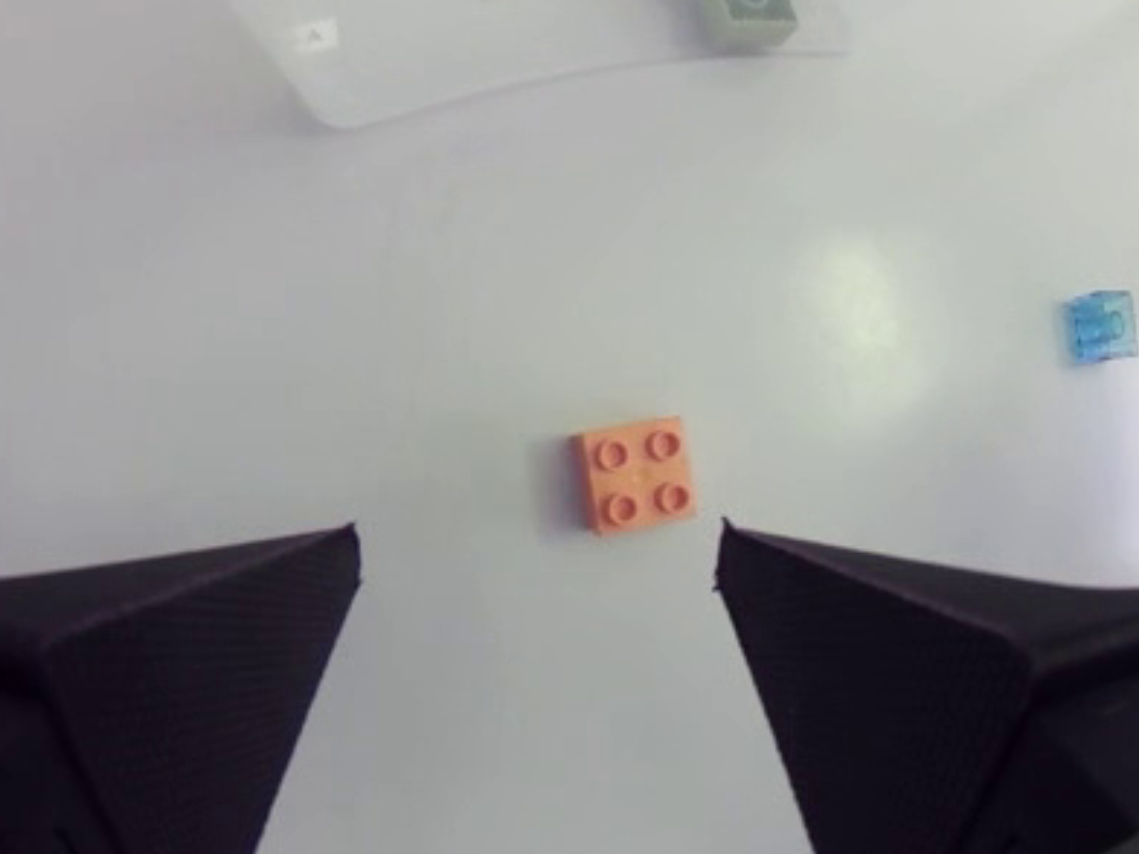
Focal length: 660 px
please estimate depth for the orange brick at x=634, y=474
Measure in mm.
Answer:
194 millimeters
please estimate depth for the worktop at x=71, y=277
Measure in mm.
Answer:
200 millimeters
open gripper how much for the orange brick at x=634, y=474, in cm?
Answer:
3.5 centimeters
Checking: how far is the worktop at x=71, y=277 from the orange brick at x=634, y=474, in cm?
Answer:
21.4 centimeters
